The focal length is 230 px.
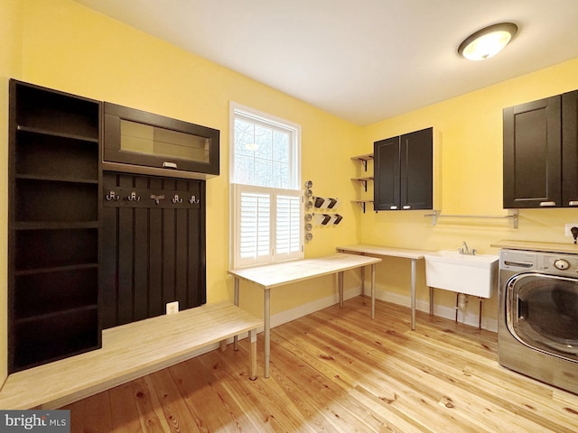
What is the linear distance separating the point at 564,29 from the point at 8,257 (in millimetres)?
3832

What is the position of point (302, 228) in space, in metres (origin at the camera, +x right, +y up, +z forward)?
(0.17, -0.15, 2.90)

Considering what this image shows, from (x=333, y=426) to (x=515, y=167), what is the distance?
252cm

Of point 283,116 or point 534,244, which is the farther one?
point 283,116

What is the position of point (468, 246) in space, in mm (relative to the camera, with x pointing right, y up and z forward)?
(2066, -349, 2674)

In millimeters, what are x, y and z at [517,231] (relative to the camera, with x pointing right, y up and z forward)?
(2325, -152, 2365)

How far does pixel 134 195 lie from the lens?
176 centimetres

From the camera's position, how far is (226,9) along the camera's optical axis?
5.24 ft

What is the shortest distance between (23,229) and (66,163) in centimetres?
47

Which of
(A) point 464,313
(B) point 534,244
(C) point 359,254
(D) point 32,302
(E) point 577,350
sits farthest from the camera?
(C) point 359,254

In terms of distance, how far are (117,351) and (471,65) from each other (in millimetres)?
3612

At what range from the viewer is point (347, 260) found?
110 inches

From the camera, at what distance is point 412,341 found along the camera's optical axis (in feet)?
7.60

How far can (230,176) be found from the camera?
2287 millimetres

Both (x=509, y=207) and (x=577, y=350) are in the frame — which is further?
(x=509, y=207)

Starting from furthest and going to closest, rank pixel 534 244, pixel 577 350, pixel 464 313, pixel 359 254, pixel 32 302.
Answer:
pixel 359 254 → pixel 464 313 → pixel 534 244 → pixel 577 350 → pixel 32 302

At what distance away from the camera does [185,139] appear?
1781 mm

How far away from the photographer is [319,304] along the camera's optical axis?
313 cm

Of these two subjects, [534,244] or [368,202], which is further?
[368,202]

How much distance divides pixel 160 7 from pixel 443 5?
1.92m

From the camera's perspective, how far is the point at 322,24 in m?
1.72

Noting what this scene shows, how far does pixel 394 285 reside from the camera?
3.34 metres

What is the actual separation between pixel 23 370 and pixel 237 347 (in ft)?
4.66
